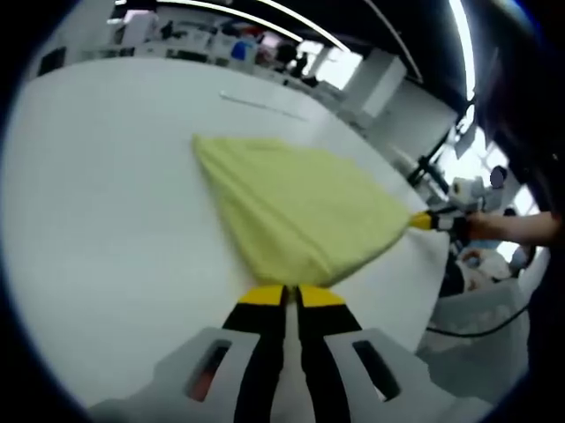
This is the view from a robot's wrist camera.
The difference in camera distance, pixel x=320, y=53 minus pixel x=405, y=337, is 4498 mm.
Going straight from pixel x=303, y=216 to pixel x=214, y=189 covers 93 mm.
Along the camera's viewing axis, pixel x=359, y=72 is 3546 mm out.
From where the picture was taken, pixel x=303, y=216 is about 193 mm away.
Pixel x=214, y=189 has a depth from the camera of 168 mm.
